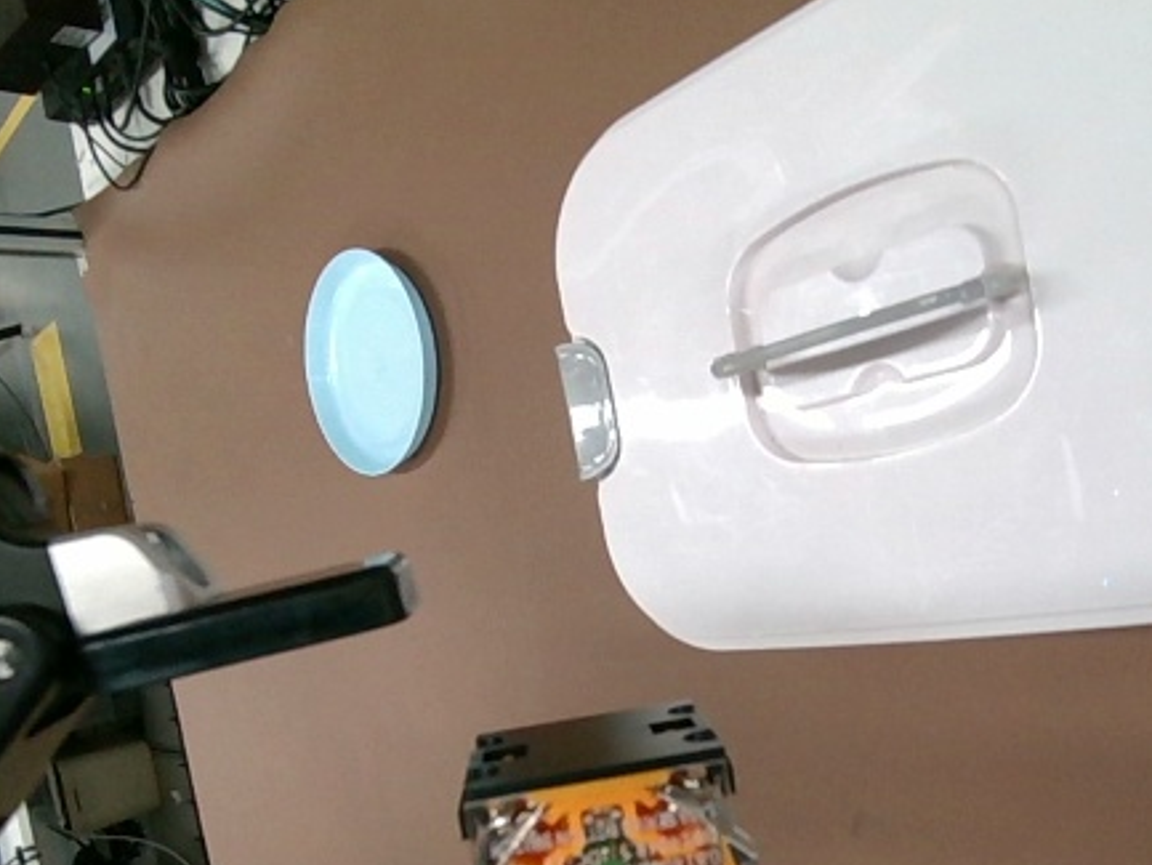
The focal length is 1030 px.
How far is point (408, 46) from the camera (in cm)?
78.0
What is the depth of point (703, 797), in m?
0.134
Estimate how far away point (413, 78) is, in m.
0.782
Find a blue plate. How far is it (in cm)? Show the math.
Location: (368, 318)
Endpoints: (372, 254), (372, 475)
Size in the image = 475 - 254 = 221 px
Real size ≈ 18.2 cm
Distance = focal length * real size / size in the image = 1030 * 18.2 / 221 = 84.8 cm
